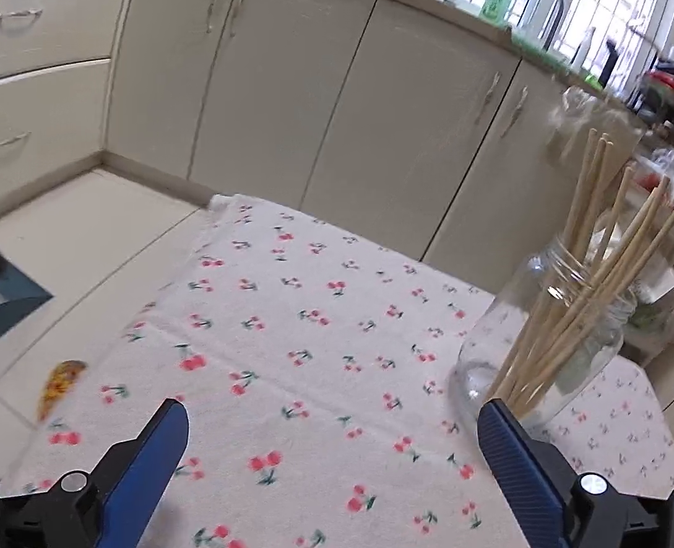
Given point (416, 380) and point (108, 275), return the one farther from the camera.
point (108, 275)
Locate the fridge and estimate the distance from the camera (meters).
not visible
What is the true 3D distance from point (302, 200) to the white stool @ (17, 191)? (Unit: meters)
not found
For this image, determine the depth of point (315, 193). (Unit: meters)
1.047
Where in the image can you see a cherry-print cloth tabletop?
(309, 391)
